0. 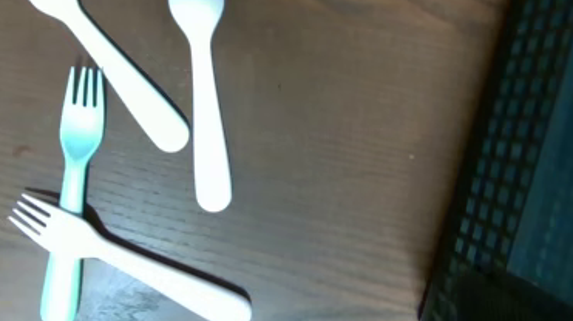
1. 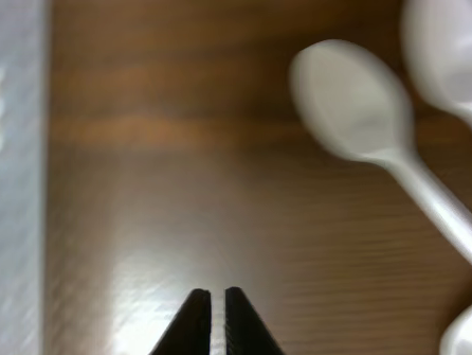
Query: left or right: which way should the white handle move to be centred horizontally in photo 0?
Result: right
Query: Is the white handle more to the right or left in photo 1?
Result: right
